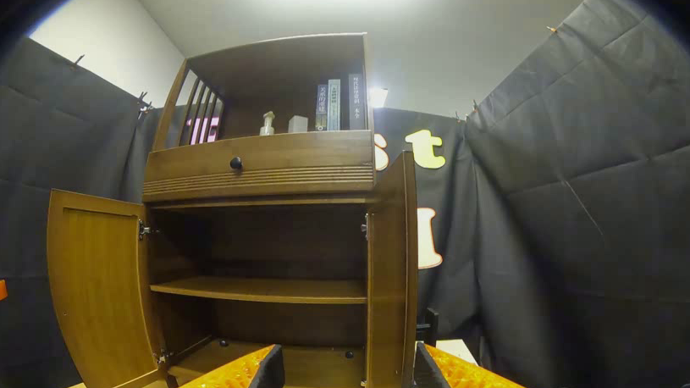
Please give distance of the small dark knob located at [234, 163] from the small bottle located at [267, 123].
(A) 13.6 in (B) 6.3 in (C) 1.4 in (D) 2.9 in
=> A
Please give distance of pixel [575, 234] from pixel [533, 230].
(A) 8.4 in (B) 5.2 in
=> A
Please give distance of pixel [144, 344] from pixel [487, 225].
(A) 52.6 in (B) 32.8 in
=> A
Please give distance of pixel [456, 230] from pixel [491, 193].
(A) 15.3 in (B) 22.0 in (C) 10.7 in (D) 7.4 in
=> C
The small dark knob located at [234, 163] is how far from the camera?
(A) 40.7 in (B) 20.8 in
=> B
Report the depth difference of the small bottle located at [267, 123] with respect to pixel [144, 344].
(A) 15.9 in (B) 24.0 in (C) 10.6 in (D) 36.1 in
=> A
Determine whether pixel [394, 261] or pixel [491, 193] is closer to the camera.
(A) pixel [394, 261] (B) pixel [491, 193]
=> A
